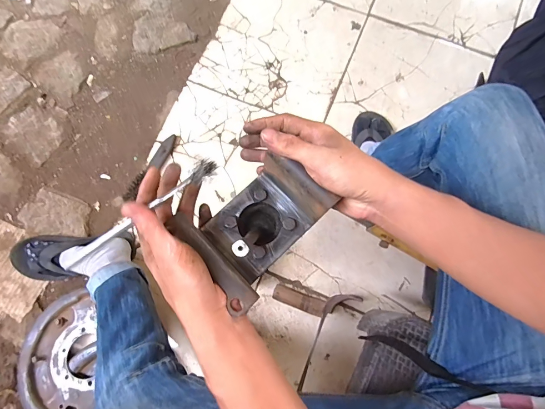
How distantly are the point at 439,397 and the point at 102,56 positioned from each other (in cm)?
107.4

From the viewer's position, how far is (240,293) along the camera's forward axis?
11.51 inches

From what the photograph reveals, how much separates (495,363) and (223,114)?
2.548ft

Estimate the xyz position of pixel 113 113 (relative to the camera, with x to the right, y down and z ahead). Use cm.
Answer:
(-44.9, -25.5, 88.3)

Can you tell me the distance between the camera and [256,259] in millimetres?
350

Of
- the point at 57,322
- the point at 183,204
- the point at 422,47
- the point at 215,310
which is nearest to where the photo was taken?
the point at 215,310

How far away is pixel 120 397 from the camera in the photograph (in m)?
0.435

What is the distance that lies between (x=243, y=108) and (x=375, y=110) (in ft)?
1.215

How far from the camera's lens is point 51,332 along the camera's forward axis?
718 mm

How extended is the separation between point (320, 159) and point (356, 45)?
0.824m

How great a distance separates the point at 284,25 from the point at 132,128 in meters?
0.538

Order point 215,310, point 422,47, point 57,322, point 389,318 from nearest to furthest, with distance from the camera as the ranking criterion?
point 215,310 → point 389,318 → point 57,322 → point 422,47

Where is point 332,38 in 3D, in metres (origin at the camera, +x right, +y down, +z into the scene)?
(0.172, -0.489, 0.979)

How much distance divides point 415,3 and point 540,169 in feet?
2.825

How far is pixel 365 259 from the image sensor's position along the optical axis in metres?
0.837

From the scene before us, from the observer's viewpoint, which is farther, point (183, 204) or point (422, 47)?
point (422, 47)

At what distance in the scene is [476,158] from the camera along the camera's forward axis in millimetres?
401

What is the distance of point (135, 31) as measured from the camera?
0.908 m

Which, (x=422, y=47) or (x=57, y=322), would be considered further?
(x=422, y=47)

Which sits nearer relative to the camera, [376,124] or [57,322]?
[57,322]

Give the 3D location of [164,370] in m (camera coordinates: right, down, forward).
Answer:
(-0.160, 0.246, 0.470)

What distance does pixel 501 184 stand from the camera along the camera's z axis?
15.10 inches

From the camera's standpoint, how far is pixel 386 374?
0.504m
